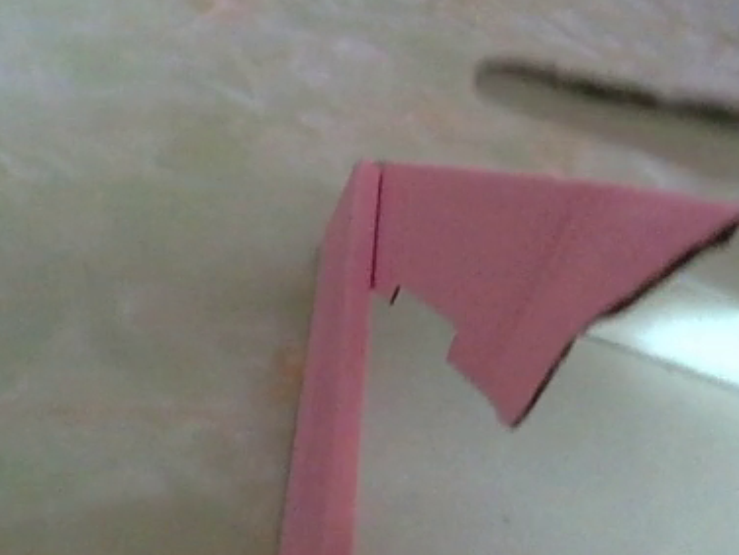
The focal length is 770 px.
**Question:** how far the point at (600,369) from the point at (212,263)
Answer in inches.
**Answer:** 4.2in

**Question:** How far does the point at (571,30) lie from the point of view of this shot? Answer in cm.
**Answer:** 35.1cm

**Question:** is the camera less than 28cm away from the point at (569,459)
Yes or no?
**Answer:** yes

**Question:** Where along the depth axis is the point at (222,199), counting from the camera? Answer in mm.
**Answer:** 191mm

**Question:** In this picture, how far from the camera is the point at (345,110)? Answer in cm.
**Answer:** 23.6cm

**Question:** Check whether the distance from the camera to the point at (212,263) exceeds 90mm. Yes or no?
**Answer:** yes

